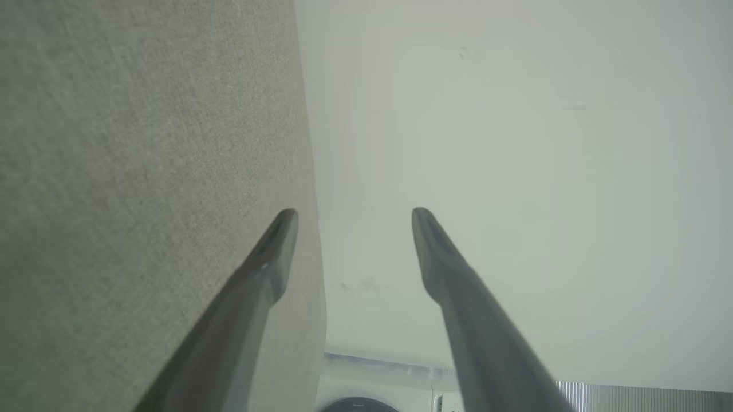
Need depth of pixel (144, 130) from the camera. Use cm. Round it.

12 cm, roughly.

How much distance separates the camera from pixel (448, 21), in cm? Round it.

The depth is 49 cm.

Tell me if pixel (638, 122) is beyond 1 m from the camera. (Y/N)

N.

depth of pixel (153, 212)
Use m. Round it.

Pixel (153, 212) sits about 0.13 m away.

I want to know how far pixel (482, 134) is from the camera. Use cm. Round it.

Looks like 61 cm.

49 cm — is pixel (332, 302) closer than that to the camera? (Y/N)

N.

